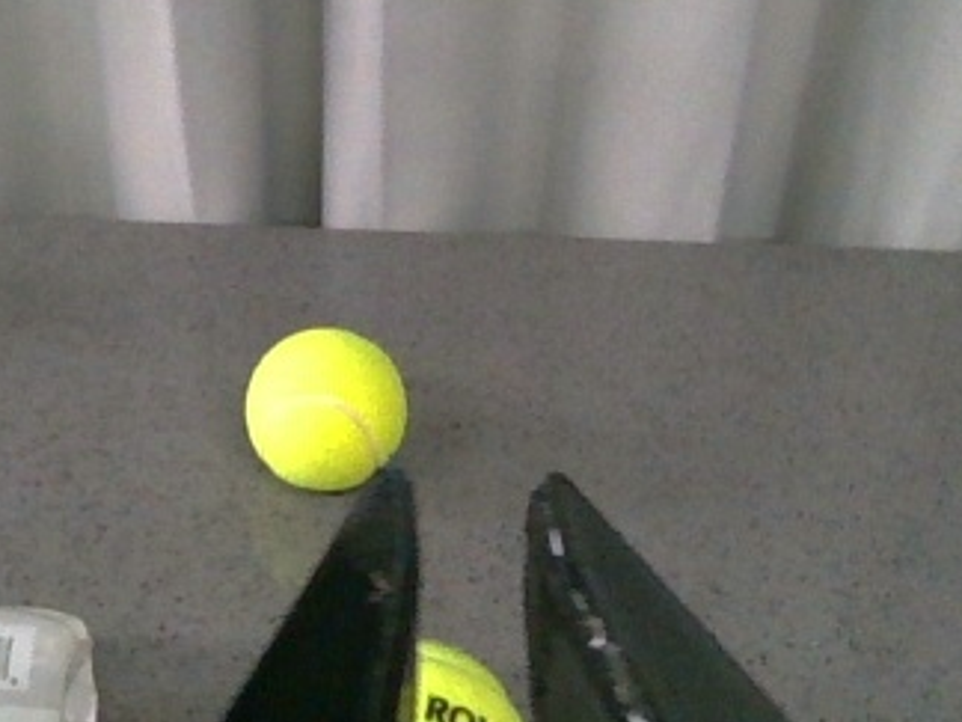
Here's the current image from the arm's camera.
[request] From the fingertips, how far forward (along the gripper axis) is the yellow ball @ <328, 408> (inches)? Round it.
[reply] 12 in.
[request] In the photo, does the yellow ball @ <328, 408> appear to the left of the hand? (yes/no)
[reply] Yes.
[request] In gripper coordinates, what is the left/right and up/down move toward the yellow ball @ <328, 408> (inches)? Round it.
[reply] Left: 1 in, down: 9 in.
